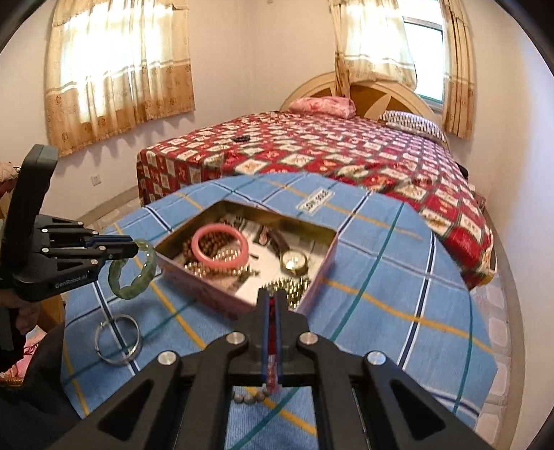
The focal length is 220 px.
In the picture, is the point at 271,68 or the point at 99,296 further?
the point at 271,68

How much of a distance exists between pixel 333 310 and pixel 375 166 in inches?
19.82

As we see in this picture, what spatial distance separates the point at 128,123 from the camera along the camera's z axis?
1.427 metres

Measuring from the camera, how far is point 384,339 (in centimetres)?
18.2

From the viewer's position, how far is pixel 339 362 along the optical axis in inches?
2.37

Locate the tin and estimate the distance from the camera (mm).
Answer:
(204,293), 215 mm

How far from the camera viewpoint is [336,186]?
45.8cm

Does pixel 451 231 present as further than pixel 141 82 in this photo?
No

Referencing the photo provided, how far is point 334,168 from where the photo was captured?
0.567 meters

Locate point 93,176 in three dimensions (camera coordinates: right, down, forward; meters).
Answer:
(-1.568, -0.459, 1.370)

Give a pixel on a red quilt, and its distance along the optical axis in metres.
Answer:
[330, 153], 0.693 metres

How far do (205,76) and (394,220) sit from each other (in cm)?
245.8

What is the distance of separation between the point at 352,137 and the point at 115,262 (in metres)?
1.128

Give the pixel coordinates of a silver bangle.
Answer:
(118, 339)

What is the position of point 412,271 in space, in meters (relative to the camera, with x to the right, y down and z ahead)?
(0.185, 0.060, 0.253)

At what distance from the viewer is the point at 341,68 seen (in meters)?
1.769

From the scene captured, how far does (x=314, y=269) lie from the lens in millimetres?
273

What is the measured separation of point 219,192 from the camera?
441 mm

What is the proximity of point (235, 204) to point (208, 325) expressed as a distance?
0.191 meters

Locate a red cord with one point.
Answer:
(272,339)

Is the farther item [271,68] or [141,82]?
[271,68]
